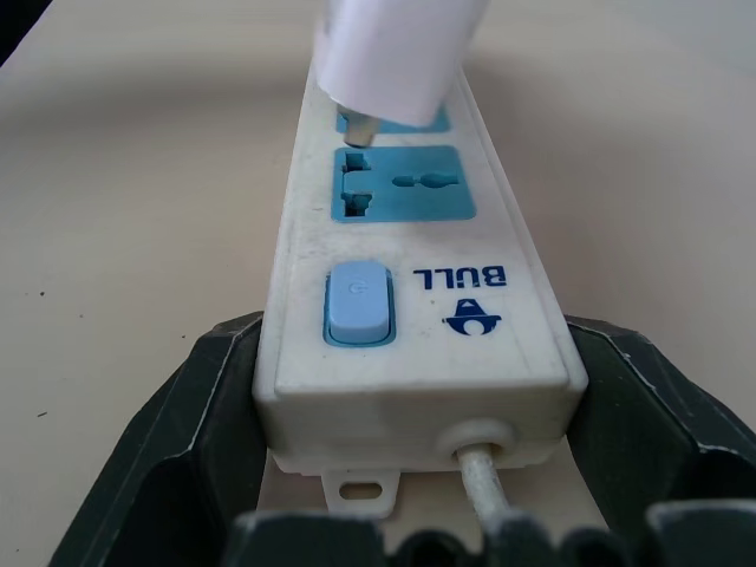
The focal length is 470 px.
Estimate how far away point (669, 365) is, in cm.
6.8
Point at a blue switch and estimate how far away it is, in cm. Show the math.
Pixel: (358, 310)
Edges: (327, 302), (390, 302)
Span in the image = 390 - 327 = 63 px
Actual span ≈ 1.1 cm
Distance from the camera = focal length · actual span / span in the image = 470 · 1.1 / 63 = 8.2 cm
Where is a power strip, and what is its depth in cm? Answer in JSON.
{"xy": [416, 343], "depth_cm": 7.8}
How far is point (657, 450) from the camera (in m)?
0.06
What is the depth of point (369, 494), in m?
0.09
